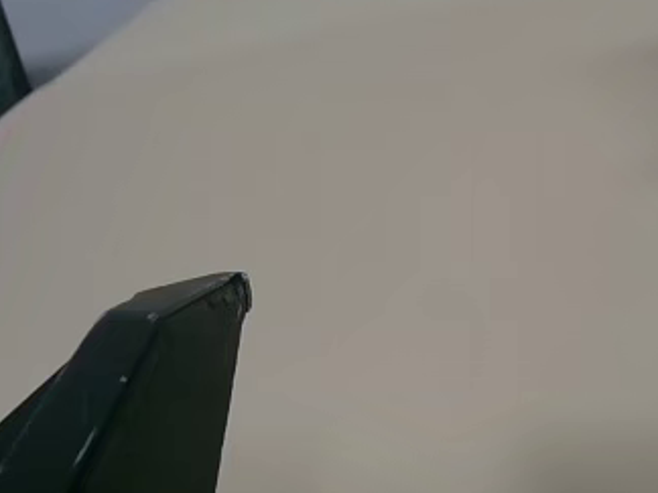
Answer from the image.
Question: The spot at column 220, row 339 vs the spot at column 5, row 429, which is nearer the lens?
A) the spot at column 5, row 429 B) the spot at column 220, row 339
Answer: A)

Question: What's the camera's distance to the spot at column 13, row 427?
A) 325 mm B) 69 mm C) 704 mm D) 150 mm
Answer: B)

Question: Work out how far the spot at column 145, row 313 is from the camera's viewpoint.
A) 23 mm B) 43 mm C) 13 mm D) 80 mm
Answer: D)

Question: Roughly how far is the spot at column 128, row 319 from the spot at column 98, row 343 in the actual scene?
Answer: 4 mm

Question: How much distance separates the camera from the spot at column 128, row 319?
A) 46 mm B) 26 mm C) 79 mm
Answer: C)

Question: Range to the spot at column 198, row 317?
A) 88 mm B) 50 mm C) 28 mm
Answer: A)

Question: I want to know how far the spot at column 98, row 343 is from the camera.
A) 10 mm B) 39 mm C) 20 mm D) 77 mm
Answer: D)

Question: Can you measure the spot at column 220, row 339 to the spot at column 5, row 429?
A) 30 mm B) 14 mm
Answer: A)

